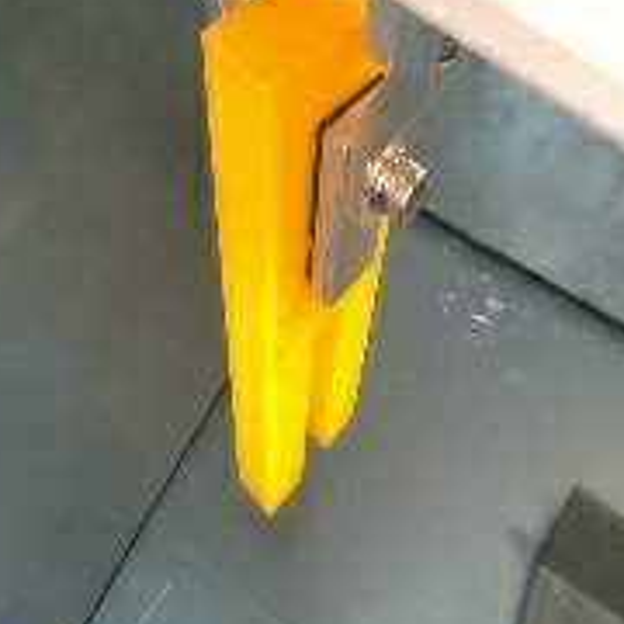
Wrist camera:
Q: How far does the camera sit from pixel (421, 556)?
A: Approximately 32.5 centimetres.
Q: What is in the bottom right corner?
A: A dark grey block-like object
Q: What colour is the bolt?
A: Silver
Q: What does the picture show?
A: A yellow two-pronged part with pointed tips, attached to a metal bracket with a bolt, hangs above a dark grey surface.
